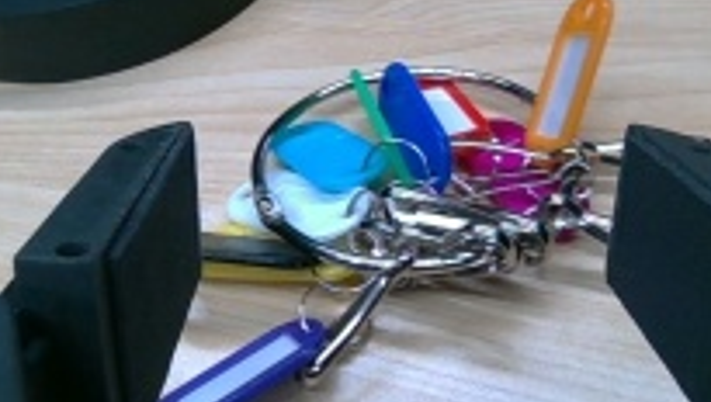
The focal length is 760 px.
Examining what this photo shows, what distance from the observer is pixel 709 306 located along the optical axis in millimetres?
82

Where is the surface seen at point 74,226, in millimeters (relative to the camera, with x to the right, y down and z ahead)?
(-29, 3, 78)

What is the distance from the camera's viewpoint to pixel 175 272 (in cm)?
9.5

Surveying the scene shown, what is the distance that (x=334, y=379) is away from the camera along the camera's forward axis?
0.174 m

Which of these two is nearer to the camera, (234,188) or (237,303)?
(237,303)

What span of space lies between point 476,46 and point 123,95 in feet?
0.404

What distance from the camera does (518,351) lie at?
0.172m

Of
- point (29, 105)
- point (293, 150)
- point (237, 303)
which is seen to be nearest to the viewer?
point (237, 303)

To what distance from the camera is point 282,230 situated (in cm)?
18.3

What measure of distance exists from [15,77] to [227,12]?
0.267 feet

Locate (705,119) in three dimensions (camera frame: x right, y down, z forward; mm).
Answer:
(98, -23, 212)

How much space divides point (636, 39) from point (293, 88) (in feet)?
0.368

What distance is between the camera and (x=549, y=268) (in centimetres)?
18.5

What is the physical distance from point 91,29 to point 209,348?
0.132 meters

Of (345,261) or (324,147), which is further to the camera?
(324,147)

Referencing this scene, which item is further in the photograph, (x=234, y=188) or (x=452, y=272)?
(x=234, y=188)

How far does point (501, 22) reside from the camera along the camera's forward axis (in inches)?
10.14

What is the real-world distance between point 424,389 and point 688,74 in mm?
129

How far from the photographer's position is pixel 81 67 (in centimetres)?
26.7

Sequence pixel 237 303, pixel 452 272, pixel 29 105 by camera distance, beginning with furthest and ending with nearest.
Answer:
pixel 29 105
pixel 237 303
pixel 452 272

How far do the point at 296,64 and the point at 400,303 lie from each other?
0.108 m

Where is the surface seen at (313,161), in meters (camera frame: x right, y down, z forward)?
(-0.012, -0.011, 0.207)

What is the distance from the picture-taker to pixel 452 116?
8.64 inches
